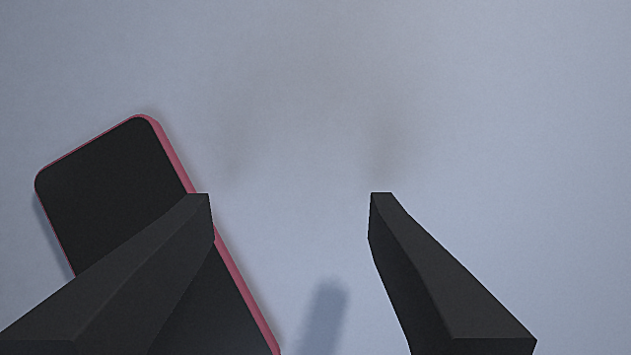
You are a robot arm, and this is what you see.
the phone at pixel [125, 201] ↔ the spot at pixel [600, 224] distance	22.6 cm
distance the spot at pixel [107, 275] to the spot at pixel [523, 123]	18.0 cm
depth of the phone at pixel [125, 201]	15.4 cm
the spot at pixel [604, 238] camera depth	15.0 cm
depth of the spot at pixel [48, 249]	16.2 cm
the spot at pixel [107, 275] camera range	7.8 cm
